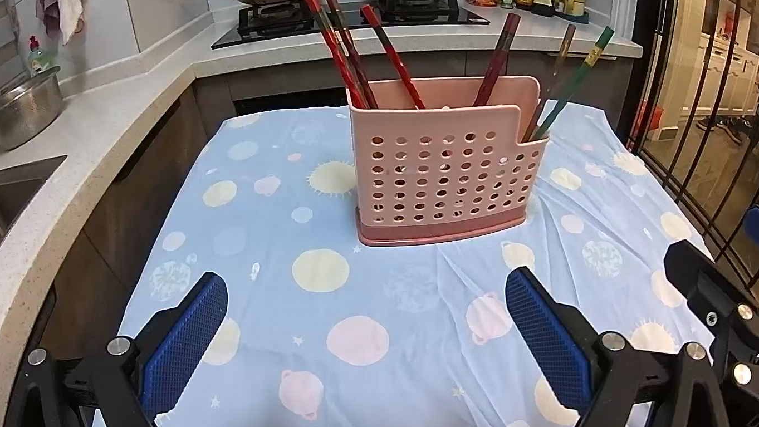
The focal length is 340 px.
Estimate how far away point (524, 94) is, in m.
0.31
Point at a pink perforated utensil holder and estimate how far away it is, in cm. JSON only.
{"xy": [444, 172], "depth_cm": 28.9}
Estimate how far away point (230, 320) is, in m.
0.27
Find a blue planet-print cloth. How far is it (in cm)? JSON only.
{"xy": [376, 383], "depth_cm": 22.2}
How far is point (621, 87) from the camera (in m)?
0.88
